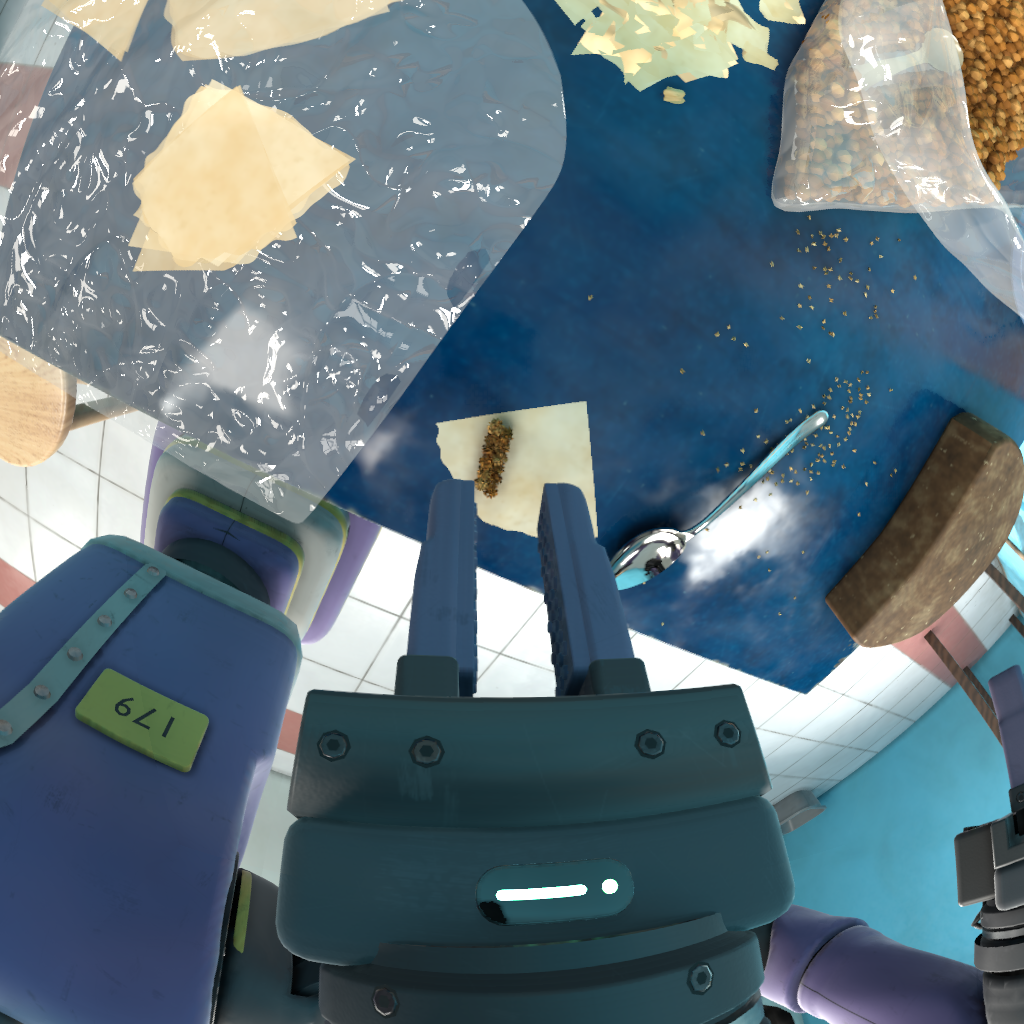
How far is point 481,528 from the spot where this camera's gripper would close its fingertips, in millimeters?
96

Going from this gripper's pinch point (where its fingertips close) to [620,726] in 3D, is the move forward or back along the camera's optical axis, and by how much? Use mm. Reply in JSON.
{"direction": "back", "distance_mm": 65}

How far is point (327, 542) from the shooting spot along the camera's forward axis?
1.366ft

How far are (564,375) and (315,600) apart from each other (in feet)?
1.20

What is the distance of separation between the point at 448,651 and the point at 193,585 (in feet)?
0.99

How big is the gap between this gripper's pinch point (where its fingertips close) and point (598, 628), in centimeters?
5.0

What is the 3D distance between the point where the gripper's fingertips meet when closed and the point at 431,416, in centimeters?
8.0

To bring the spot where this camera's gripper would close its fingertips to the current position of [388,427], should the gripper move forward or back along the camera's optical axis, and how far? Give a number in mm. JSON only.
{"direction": "forward", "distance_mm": 65}

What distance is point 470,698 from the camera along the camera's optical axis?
68mm

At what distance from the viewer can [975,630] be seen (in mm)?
1612

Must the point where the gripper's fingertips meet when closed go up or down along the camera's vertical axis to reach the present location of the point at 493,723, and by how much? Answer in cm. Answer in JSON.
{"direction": "down", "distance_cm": 3.1}

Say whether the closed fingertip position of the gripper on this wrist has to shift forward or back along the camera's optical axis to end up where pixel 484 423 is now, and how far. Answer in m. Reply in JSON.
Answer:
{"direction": "forward", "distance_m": 0.068}

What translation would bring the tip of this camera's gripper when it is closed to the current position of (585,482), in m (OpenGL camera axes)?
(0.034, 0.011, -0.084)

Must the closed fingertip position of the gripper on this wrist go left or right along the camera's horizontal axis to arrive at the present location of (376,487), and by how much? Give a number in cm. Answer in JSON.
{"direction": "left", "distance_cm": 5.8}

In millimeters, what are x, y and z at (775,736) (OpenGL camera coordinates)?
(1133, -965, -1755)

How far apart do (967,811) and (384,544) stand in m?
3.11

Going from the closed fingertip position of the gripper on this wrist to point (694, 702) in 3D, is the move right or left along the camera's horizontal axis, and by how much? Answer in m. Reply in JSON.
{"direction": "right", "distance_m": 0.030}

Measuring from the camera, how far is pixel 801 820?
223.6 cm

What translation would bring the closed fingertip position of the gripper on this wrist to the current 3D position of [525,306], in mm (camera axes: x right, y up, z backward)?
(6, 75, -43)

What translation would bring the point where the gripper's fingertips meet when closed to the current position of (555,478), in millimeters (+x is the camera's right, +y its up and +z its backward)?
(20, 13, -82)
